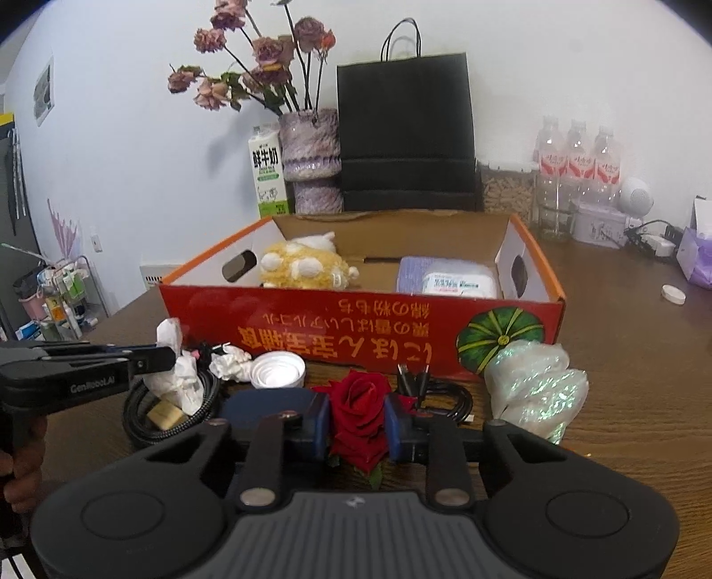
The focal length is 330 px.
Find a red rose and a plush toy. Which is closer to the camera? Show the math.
Red rose: at (364, 443), depth ≈ 12.2 cm
Plush toy: at (310, 262), depth ≈ 31.8 cm
Compare the depths: 12.2 < 31.8
Closer to the camera: red rose
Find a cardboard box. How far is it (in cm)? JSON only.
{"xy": [372, 326], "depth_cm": 22.2}
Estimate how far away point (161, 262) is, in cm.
109.9
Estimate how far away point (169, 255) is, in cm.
106.3
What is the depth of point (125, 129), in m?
0.830
